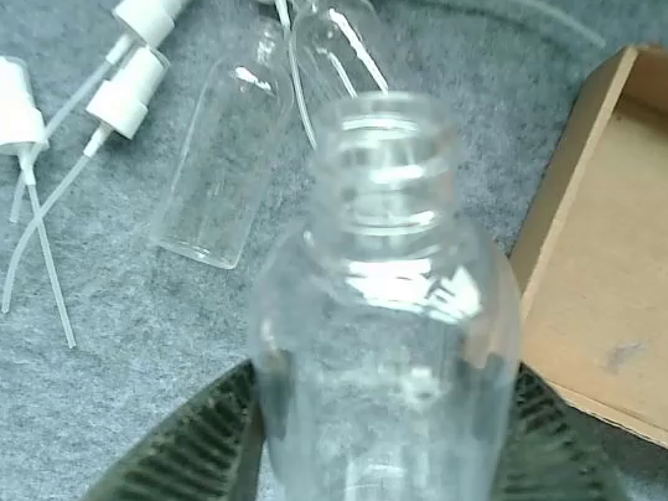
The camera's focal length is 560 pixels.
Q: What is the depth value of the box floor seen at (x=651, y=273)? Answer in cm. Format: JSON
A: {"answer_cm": 28}
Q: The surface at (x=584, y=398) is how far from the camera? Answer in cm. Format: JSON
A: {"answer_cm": 26}
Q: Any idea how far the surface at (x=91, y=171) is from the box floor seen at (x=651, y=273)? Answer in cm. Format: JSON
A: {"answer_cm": 29}
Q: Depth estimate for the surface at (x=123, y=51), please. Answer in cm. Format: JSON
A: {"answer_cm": 28}
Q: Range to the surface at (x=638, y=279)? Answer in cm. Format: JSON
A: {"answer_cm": 28}
